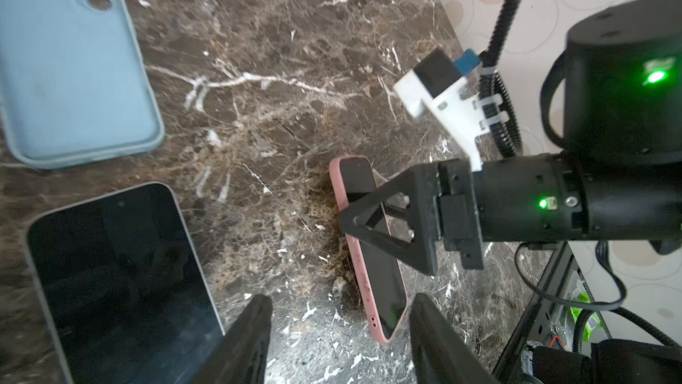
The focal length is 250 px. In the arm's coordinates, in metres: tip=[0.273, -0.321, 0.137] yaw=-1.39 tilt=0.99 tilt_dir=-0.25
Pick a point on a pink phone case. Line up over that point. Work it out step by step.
Pink phone case: pixel (335, 174)
Where the gripper would land: (246, 296)
Gap right in the image ≈ 0.052 m
Gap up in the image ≈ 0.088 m
Image right, in the arm's axes = (cos(yaw), sin(yaw)) = (cos(-1.39), sin(-1.39)) = (0.180, -0.984)
Image up, in the arm's axes = (-sin(yaw), cos(yaw)) = (0.984, 0.180)
Move = gap right × image right + gap up × image up = 0.052 × (0.180, -0.984) + 0.088 × (0.984, 0.180) = (0.096, -0.035) m
New position = tip + move = (0.273, -0.321) + (0.096, -0.035) = (0.369, -0.356) m
Length of the move = √(0.096² + (-0.035)²) = 0.102 m
Lined up before moving (within 0.02 m)? 0.102 ≥ 0.02, so no
